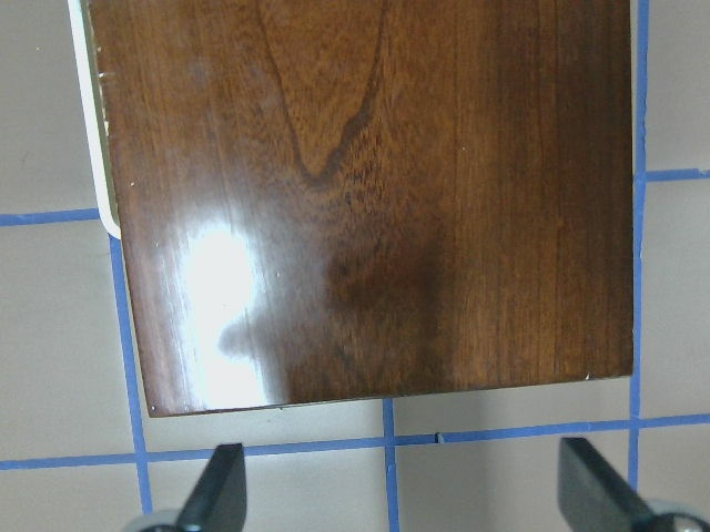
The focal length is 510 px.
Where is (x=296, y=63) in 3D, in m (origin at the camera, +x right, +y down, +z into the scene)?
(-0.029, -0.098, 0.245)

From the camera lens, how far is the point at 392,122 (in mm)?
250

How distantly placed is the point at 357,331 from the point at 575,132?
0.147 m

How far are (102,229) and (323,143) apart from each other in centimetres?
30.8

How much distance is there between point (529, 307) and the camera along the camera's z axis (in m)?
0.266

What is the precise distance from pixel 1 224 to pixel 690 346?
65.8cm

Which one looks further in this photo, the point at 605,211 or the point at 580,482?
the point at 605,211

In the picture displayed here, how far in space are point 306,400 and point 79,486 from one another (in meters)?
0.368

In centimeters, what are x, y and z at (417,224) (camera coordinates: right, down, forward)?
(3.0, -2.2, 25.8)

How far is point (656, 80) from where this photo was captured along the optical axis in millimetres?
461

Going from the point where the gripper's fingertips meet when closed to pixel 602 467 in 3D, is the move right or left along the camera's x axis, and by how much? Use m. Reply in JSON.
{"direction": "right", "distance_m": 0.048}

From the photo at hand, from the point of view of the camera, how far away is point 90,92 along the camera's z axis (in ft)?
1.097

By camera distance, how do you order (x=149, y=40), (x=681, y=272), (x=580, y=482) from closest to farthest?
(x=580, y=482), (x=149, y=40), (x=681, y=272)

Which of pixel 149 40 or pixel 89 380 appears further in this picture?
pixel 89 380

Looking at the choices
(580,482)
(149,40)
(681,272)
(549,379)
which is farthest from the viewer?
(681,272)

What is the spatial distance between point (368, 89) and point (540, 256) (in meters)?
0.120

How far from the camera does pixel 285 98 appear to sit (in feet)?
0.811

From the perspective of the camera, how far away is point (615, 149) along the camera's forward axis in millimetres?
255

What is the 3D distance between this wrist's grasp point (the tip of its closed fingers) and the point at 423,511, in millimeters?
404

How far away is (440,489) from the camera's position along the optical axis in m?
0.512

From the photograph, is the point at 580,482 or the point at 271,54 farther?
the point at 271,54

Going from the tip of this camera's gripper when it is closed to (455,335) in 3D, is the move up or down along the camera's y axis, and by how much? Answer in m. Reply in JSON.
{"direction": "up", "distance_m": 0.023}

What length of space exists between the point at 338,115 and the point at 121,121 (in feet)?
0.342

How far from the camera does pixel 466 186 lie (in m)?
0.256

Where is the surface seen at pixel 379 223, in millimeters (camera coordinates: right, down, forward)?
(11, -22, 257)

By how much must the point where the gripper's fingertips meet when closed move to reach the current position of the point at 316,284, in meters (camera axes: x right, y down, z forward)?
(-0.033, -0.049, 0.101)

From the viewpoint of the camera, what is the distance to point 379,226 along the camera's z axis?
258 mm
